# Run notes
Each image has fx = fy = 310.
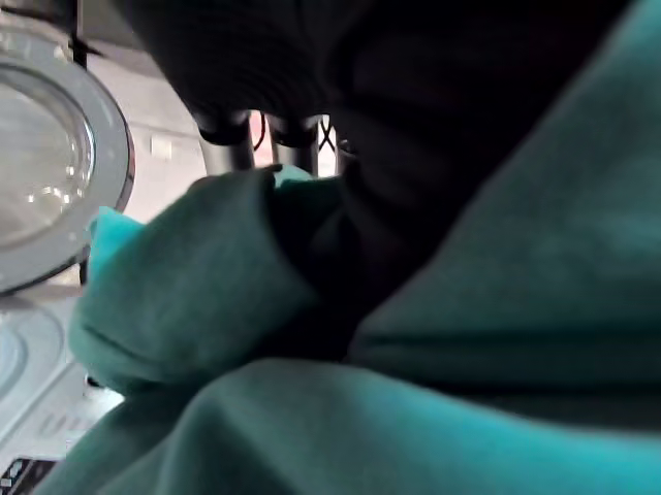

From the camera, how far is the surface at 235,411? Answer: 62mm
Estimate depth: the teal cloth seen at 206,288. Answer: 78mm
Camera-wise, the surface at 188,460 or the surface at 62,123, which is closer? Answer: the surface at 188,460
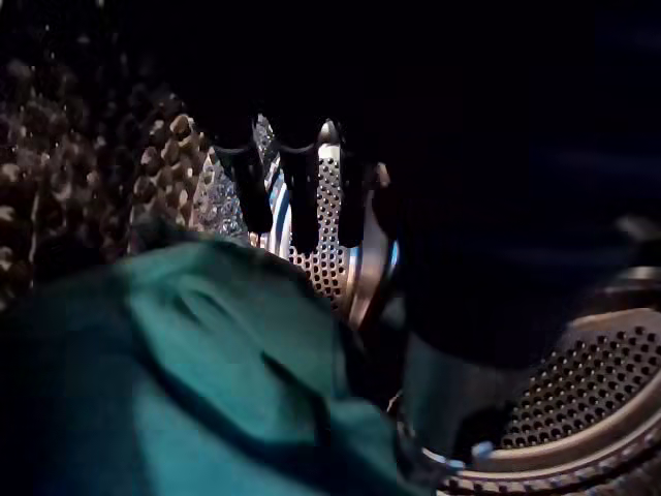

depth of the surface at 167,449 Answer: 99mm
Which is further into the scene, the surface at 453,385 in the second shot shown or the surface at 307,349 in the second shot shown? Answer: the surface at 307,349 in the second shot shown
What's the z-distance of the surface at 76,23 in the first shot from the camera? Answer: 483mm
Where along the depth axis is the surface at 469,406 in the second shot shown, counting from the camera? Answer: 65mm
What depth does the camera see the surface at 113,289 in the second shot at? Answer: 117mm
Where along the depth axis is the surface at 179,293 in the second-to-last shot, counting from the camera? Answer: 79mm
